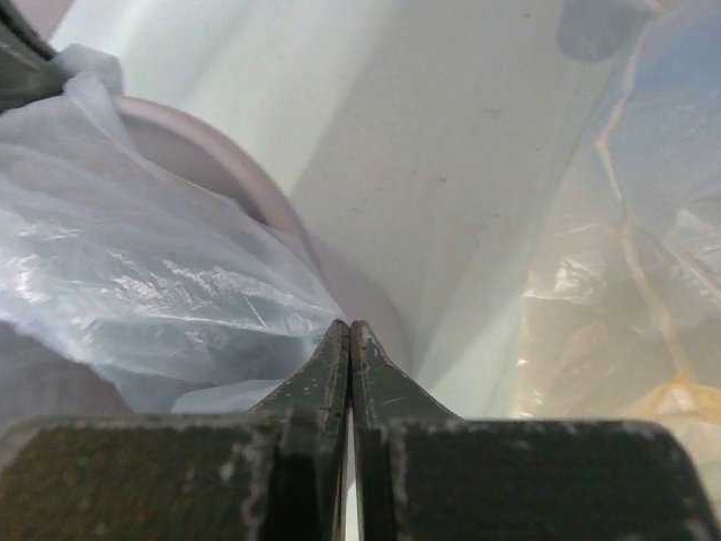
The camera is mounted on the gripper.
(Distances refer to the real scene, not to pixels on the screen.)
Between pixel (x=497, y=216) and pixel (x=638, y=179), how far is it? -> around 117 mm
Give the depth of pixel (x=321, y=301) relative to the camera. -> around 158 mm
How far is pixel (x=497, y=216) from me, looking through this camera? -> around 407 mm
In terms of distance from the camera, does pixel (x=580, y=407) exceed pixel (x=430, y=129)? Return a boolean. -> false
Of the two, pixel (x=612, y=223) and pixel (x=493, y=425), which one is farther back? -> pixel (x=612, y=223)
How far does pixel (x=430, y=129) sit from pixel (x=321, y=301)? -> around 315 mm
